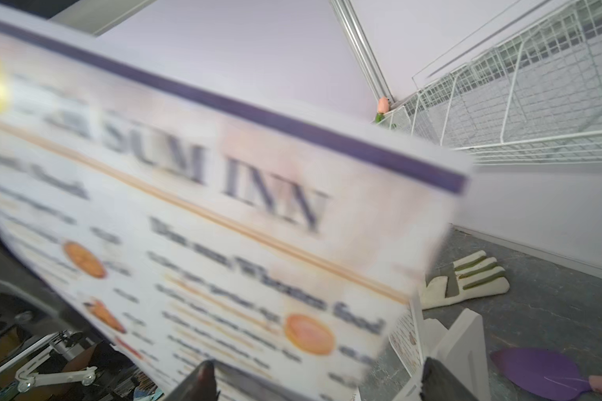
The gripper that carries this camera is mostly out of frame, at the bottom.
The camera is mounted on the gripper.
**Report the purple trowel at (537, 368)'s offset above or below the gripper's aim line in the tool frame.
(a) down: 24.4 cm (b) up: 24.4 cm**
(a) down: 24.4 cm

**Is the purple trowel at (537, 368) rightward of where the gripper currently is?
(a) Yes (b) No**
(a) Yes

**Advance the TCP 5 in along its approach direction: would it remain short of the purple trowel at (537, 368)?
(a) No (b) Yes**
(b) Yes

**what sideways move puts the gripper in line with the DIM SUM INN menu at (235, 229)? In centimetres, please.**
Left: 1.8 cm

